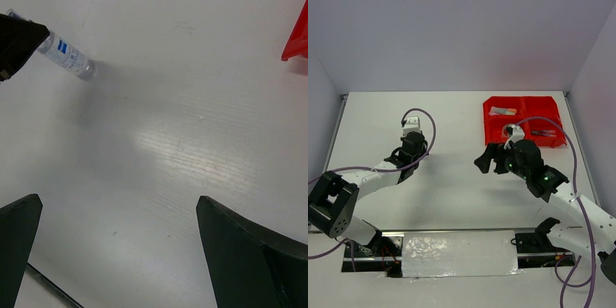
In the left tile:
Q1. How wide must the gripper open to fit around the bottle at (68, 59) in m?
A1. approx. 0.031 metres

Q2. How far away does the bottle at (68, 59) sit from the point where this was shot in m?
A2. approx. 0.370 metres

